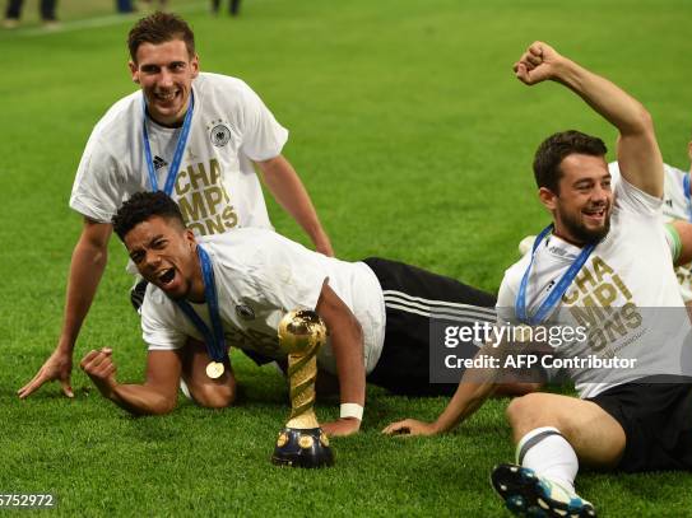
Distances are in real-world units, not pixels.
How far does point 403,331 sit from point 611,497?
2.70m

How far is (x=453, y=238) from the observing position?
16.5 metres

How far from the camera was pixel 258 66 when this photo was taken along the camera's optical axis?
104ft

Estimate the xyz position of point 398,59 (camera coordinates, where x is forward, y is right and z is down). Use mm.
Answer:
(33091, 632, -2422)

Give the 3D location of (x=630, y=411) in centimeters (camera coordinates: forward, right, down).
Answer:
(875, 91, 49)

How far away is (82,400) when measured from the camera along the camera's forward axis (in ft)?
36.0

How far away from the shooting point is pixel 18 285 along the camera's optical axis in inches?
577

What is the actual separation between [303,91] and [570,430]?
2013 cm

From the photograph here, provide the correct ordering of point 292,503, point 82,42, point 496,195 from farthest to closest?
point 82,42 > point 496,195 > point 292,503

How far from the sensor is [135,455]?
9.39 meters

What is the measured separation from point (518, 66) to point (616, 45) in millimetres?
25333

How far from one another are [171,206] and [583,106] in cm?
1608

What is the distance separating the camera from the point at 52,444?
971 centimetres

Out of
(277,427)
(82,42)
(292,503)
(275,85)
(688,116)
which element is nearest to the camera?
(292,503)

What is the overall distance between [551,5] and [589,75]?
1361 inches

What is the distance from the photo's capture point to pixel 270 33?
1528 inches

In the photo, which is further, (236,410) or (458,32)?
(458,32)

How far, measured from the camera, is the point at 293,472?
29.1 ft

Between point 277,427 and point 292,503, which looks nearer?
point 292,503

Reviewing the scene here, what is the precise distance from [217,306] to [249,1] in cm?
4003

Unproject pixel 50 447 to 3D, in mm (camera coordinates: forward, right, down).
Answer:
(9646, -1043, 665)

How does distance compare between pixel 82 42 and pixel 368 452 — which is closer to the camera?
pixel 368 452

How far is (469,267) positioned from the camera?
1515cm
